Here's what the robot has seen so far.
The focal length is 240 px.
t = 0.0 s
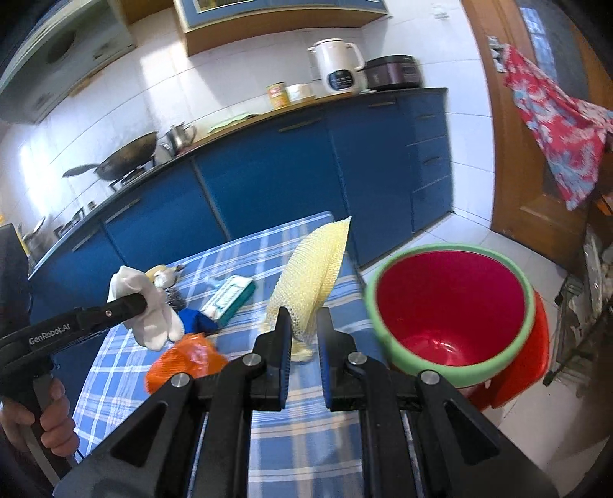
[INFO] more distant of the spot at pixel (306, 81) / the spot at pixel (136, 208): The spot at pixel (306, 81)
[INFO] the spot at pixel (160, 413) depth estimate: 4.9 centimeters
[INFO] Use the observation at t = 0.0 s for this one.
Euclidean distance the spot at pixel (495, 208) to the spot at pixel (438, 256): 101.5 centimeters
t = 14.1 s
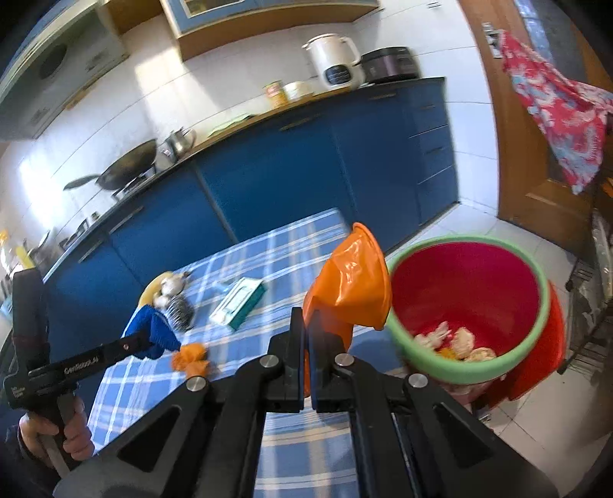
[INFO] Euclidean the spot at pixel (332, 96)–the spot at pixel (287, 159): 29.4 centimeters
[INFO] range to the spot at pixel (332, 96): 70.0 centimeters
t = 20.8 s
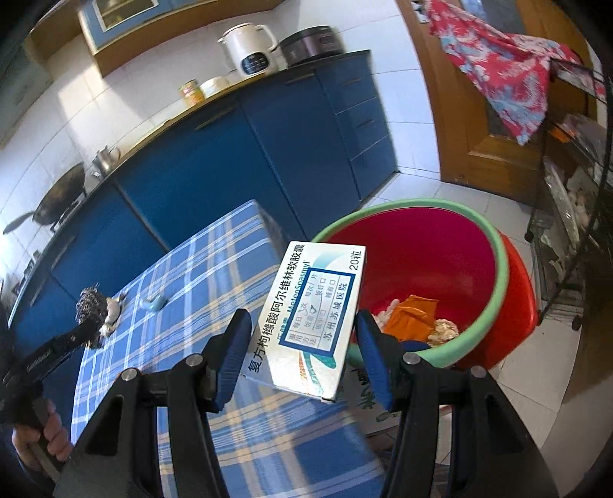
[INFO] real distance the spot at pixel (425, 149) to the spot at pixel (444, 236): 106.5 centimeters
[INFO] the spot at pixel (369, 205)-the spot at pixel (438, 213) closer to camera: The spot at pixel (438, 213)
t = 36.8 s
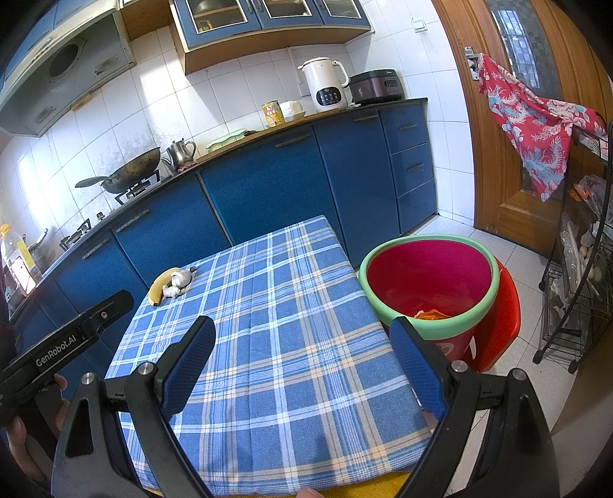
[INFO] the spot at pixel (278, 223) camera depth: 92.1 centimeters
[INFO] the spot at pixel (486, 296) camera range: 25.7 centimeters
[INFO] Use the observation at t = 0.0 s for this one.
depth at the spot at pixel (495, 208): 94.2 centimeters
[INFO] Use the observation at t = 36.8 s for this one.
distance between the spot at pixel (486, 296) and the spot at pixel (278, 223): 77.7 centimeters
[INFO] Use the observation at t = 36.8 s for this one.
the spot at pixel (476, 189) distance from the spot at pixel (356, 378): 130.2 centimeters
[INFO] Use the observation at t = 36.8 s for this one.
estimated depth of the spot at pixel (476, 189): 102.4 centimeters
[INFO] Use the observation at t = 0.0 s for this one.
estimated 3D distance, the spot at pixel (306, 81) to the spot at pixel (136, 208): 111.3 centimeters
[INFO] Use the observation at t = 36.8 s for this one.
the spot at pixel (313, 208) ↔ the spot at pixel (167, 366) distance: 93.3 centimeters
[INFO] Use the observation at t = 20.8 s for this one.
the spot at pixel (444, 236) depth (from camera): 30.1 centimeters
